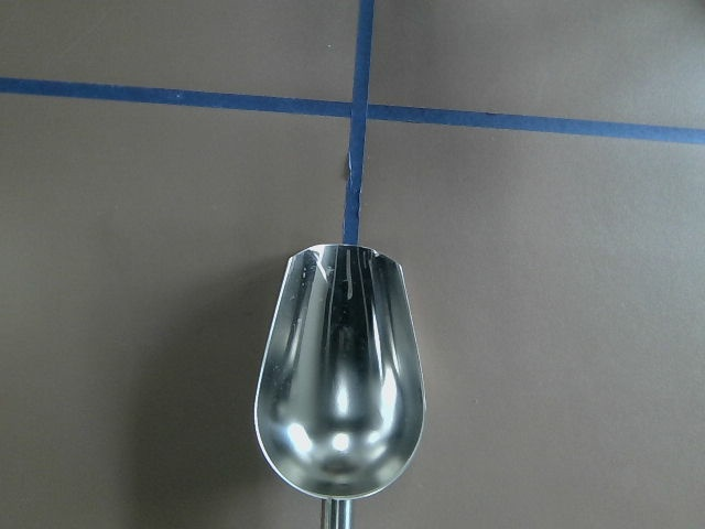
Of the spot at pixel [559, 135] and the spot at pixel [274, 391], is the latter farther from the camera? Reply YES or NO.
NO
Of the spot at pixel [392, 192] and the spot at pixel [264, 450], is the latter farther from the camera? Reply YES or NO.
NO
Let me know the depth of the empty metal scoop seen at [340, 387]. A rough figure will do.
31 cm
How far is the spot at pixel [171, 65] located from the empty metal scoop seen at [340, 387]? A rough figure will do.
24 cm
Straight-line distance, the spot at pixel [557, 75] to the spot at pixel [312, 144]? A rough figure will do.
17 cm
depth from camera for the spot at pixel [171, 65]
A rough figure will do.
33 cm
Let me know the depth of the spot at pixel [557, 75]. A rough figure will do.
34 cm
